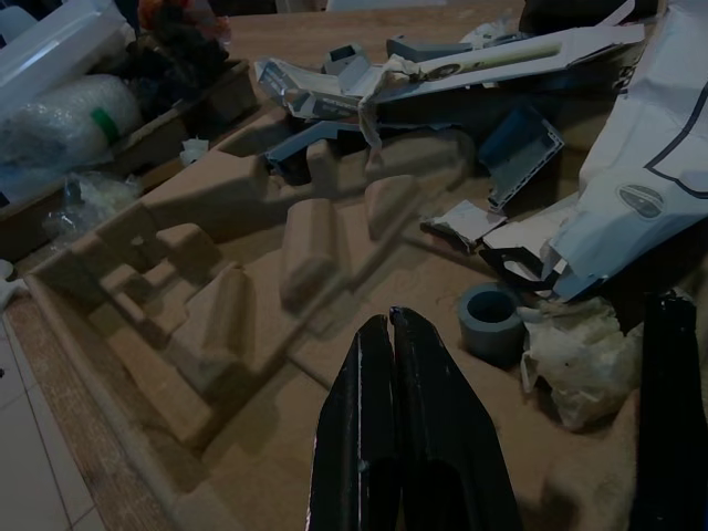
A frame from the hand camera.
**Question:** Which has the lower depth value, the point at (691, 330) or the point at (284, 250)?
**Answer:** The point at (691, 330)

**Question:** Compare the point at (245, 281) with the point at (103, 413): which one is closer to the camera?
**Answer:** The point at (103, 413)

**Question:** Compare the depth of the point at (95, 154) and the point at (552, 47); which is closer to the camera?
**Answer:** The point at (552, 47)

**Question:** Quick one: depth of the point at (627, 220), in cm?
**Answer:** Approx. 15.1 centimetres

